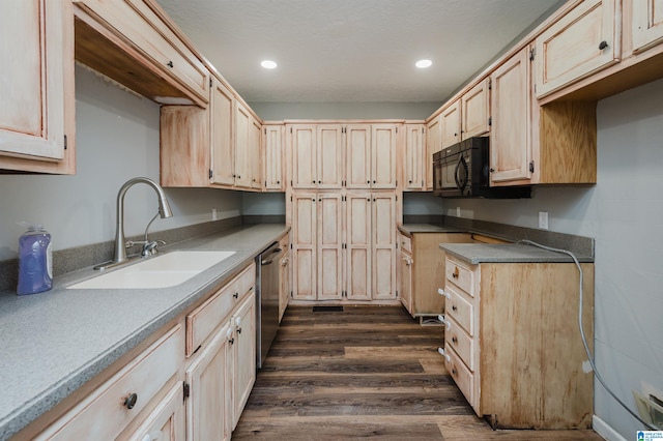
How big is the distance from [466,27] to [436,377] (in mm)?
2646

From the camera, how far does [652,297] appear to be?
1418 millimetres

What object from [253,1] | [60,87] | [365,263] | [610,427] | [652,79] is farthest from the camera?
[365,263]

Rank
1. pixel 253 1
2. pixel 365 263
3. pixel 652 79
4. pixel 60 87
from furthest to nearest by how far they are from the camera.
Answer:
pixel 365 263 → pixel 253 1 → pixel 652 79 → pixel 60 87

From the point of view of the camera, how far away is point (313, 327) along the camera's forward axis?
3076mm

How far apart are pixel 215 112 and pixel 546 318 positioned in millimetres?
2539

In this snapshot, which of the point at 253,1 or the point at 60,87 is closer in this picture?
the point at 60,87

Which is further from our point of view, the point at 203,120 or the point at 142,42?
the point at 203,120

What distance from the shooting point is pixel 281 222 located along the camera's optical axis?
4.19 metres

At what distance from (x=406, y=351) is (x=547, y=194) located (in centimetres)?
161

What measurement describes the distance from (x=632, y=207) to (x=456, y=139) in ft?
5.08

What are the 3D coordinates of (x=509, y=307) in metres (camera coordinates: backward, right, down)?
(-1.74, 1.01, 0.50)

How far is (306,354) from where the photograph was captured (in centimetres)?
253

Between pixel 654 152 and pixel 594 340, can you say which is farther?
pixel 594 340

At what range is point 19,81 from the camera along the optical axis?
803 mm

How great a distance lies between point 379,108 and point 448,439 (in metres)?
3.63

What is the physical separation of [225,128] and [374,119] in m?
2.04

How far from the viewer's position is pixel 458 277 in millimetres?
2008

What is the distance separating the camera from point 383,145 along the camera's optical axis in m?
3.69

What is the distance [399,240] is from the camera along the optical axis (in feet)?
12.1

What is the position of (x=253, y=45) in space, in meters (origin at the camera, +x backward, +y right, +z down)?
(-2.62, -0.67, -1.50)

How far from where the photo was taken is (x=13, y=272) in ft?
3.76

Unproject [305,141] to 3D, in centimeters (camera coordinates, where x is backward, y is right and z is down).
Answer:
(-369, -32, -95)
